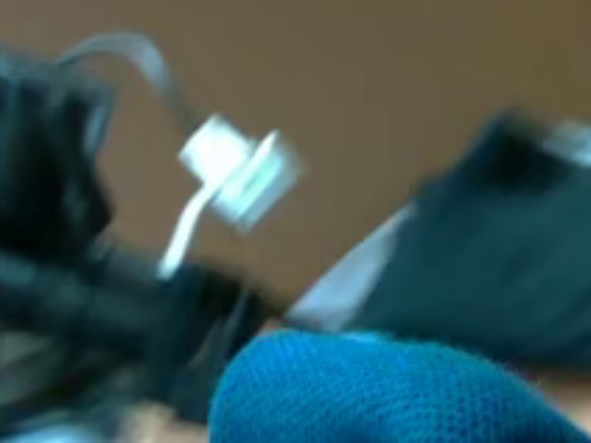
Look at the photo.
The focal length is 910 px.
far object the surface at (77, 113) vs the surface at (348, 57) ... the surface at (348, 57)
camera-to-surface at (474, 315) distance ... 697 millimetres
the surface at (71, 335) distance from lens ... 429 millimetres
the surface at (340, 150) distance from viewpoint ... 962 millimetres
